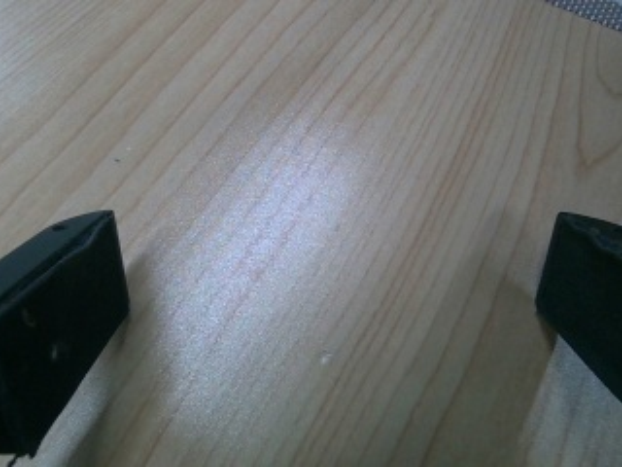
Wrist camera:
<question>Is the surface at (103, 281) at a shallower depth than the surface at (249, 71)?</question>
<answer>yes</answer>
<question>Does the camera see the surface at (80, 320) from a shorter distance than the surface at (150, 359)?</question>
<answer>yes</answer>
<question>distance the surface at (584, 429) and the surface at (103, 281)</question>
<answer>approx. 4.0 inches</answer>
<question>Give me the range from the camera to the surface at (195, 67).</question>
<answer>approx. 4.8 inches</answer>
